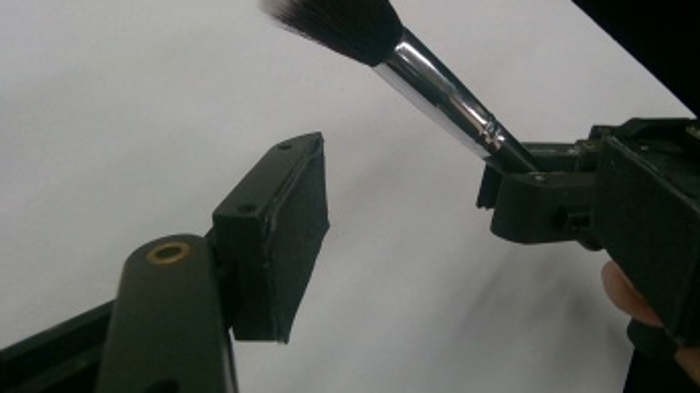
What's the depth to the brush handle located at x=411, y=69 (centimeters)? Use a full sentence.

Seen from the camera, the brush handle located at x=411, y=69 lies at a depth of 11.4cm.

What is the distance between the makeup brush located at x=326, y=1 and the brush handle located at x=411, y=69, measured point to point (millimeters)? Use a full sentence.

Going straight from the makeup brush located at x=326, y=1 to the brush handle located at x=411, y=69 covers 28mm.

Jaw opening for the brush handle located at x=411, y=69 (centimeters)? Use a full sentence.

For the brush handle located at x=411, y=69, the width is 1.3cm.

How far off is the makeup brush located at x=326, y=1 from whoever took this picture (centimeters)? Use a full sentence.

The distance between the lens and the makeup brush located at x=326, y=1 is 9.7cm.

